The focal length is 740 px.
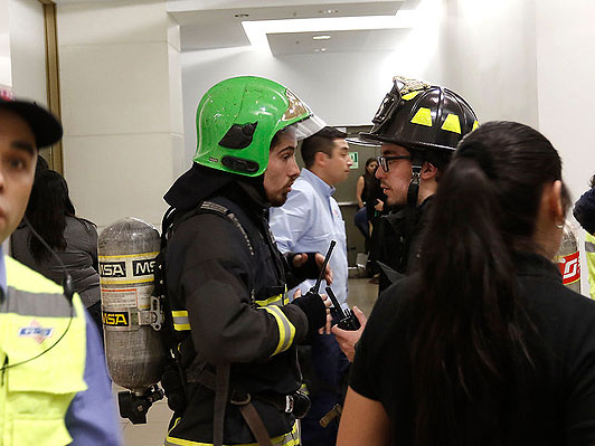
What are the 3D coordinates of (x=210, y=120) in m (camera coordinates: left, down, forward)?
(0.27, -0.32, 2.30)

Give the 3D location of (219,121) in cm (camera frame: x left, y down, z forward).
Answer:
(24, -31, 228)

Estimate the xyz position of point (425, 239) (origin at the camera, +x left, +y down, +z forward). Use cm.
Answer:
(-22, 3, 129)

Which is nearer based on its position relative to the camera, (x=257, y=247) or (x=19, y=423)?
(x=19, y=423)

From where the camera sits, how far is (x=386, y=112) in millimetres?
2553

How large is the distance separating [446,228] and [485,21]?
21.0ft

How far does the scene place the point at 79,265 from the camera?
4.15 m

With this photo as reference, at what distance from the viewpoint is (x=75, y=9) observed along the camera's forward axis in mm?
8400

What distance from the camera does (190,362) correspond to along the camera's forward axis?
215 centimetres

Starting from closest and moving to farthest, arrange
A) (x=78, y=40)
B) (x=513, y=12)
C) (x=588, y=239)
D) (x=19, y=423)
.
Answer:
(x=19, y=423)
(x=588, y=239)
(x=513, y=12)
(x=78, y=40)

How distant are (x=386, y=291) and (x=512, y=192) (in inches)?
11.5

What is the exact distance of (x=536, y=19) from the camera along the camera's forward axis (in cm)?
554

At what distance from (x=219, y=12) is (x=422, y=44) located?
12.7 feet

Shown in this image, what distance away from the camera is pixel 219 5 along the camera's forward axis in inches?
341

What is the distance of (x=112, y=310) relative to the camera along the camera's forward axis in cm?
224

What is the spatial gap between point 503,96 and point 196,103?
6600mm

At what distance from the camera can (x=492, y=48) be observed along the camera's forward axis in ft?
22.7

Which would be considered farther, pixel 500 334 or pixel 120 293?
pixel 120 293

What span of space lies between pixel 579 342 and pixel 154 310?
1.36m

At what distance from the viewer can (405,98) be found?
254 cm

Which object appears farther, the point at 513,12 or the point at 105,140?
the point at 105,140

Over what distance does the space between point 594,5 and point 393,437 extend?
492 centimetres

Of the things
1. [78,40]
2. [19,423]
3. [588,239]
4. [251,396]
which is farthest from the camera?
[78,40]
